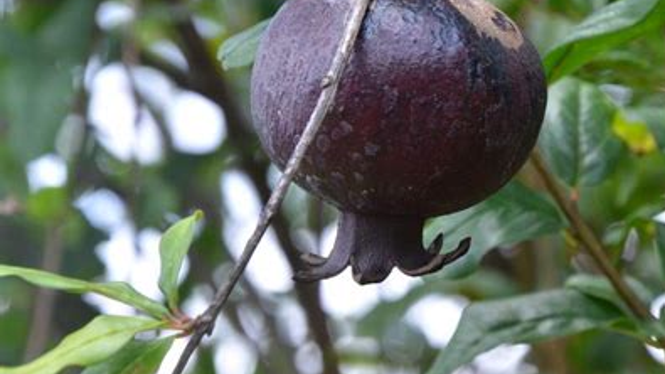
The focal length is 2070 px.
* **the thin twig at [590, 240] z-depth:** 68cm
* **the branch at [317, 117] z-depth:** 50cm
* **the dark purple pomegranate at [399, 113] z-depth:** 52cm
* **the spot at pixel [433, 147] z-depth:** 53cm
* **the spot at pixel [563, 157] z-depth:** 73cm
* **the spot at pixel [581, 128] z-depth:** 73cm
